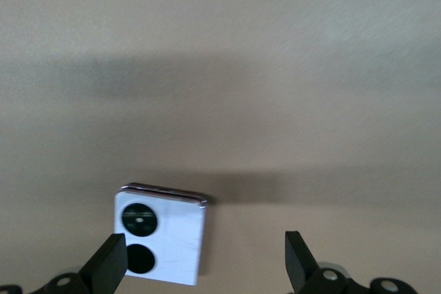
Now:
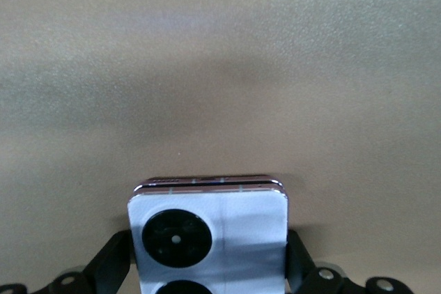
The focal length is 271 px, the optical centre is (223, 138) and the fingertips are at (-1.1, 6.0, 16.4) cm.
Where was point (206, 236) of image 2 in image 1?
[156, 221]
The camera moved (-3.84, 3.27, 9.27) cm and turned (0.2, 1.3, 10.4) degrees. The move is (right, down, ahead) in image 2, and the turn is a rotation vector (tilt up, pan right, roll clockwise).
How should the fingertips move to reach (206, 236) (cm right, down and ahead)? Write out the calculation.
Match in image 1: (156, 221)
Lens distortion: small
With the camera's turn undone = (156, 221) rotated by (-0.2, -1.3, -10.4) degrees = (166, 234)
Disparity in x = 166 − 206 = -40 px
Pixels from centre = 166 − 223 = -57 px
Depth = (focal length × move right − pixels from centre × move ahead) ÷ disparity = (271 × (-3.84) − (-57) × 9.27) ÷ (-40) = (-1040.64 − (-528.39)) ÷ (-40) = -512.25 ÷ (-40) = 12.8 cm
Right of the camera = (x − centre x) × depth ÷ focal length = (206 − 223) × 12.8 ÷ 271 = -0.8 cm
Down from the camera = (y − centre y) × depth ÷ focal length = (236 − 138) × 12.8 ÷ 271 = 4.6 cm
From the fingertips = (right, down, depth) − fingertips = (-0.8, 4.6, 12.8) − (-1.1, 6.0, 16.4) = (0.3, -1.4, -3.6) cm
If I closed now, would that point be between the fingertips? maybe
